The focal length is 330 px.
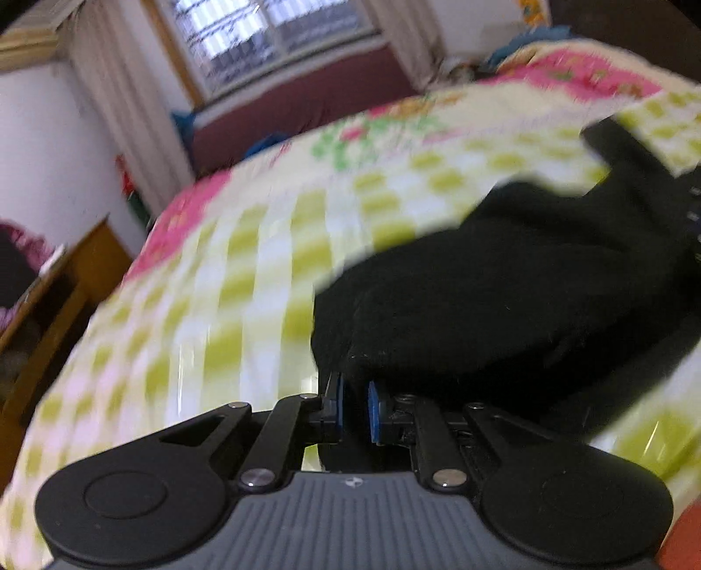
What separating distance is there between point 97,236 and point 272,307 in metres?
1.326

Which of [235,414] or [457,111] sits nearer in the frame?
[235,414]

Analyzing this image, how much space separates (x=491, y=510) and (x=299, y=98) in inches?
90.69

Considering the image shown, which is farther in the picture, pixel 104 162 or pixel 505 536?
pixel 104 162

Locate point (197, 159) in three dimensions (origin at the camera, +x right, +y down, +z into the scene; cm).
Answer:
(-110.0, -103.8, 199.1)

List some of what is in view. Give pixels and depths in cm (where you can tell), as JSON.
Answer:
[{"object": "black pants", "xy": [503, 298]}, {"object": "checked bedspread", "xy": [246, 272], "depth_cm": 43.8}, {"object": "window", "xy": [272, 34]}]

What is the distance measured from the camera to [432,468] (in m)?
0.062

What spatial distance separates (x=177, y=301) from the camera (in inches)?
18.51

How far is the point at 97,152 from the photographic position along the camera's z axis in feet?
5.427

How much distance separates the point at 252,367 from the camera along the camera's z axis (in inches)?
11.80

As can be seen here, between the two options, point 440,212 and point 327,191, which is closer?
point 440,212

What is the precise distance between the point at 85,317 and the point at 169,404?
1053 millimetres

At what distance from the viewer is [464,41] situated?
1725 millimetres

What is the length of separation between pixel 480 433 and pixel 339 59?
234.1 centimetres

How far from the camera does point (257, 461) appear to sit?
0.065 meters

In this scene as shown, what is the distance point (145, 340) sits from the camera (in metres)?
0.440

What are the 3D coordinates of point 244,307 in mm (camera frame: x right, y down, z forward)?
(-130, 3, 384)

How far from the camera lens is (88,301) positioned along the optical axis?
3.275ft
